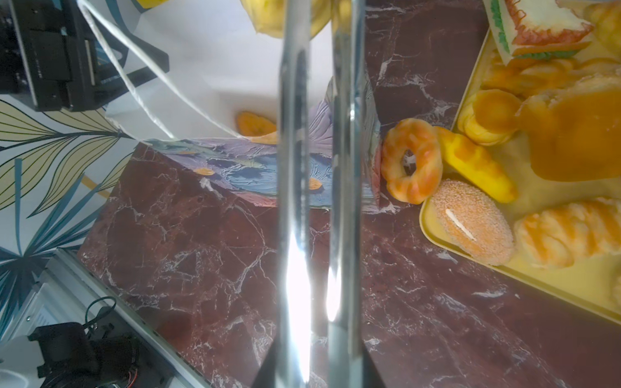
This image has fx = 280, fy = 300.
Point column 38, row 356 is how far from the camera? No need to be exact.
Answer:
That's 35 cm.
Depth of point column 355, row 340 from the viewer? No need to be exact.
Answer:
About 6 cm.
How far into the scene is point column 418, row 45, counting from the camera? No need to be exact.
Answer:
46 cm.
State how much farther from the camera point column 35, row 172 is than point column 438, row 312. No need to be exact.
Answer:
19 cm farther.
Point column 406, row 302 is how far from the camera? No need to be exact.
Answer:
I'd say 37 cm.
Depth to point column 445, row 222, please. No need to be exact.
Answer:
I'd estimate 34 cm.
